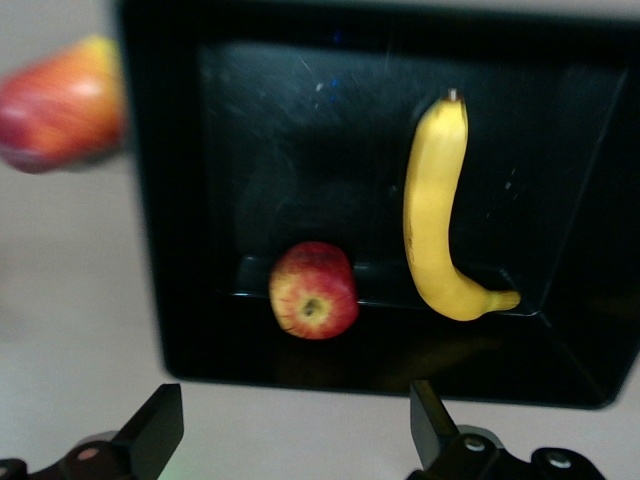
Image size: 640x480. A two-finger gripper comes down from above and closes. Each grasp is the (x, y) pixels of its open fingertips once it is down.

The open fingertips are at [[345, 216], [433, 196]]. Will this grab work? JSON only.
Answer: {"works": false, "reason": "finger_hits_object"}

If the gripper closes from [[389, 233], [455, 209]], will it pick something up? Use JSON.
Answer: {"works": true}

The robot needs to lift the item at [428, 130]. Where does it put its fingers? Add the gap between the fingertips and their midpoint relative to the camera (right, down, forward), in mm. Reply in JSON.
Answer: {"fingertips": [[389, 250], [457, 223]], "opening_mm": 59, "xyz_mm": [82, -6, 319]}

